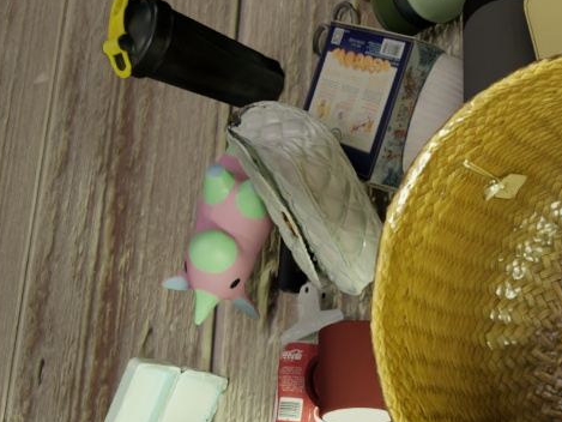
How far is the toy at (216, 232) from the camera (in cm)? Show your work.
Opposite edges: (250, 179), (194, 324)
True size ≈ 17.6 cm
Apparent size = √((250 − 194)² + (324 − 179)²) = 155 px
Focal length ≈ 1100 px
Distance from the camera = focal length × true size ÷ apparent size = 1100 × 17.6 ÷ 155 = 124.9 cm
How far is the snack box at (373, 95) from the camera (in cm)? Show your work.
Opposite edges: (407, 36), (371, 187)
True size ≈ 15.3 cm
Apparent size = √((407 − 371)² + (187 − 36)²) = 155 px
Distance from the camera = focal length × true size ÷ apparent size = 1100 × 15.3 ÷ 155 = 108.6 cm
